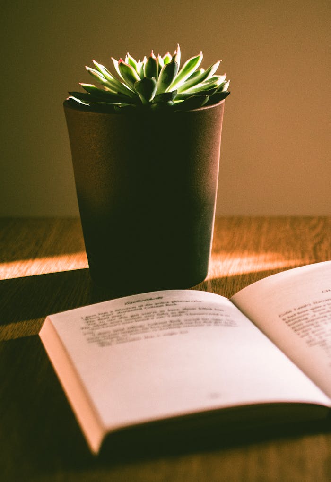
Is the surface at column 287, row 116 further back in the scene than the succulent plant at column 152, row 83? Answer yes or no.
yes
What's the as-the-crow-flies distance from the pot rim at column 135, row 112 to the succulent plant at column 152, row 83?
about 2.2 cm
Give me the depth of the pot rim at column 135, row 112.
about 46.5 cm
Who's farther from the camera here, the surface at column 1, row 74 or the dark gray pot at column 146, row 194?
the surface at column 1, row 74
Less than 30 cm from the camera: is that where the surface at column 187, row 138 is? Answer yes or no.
no
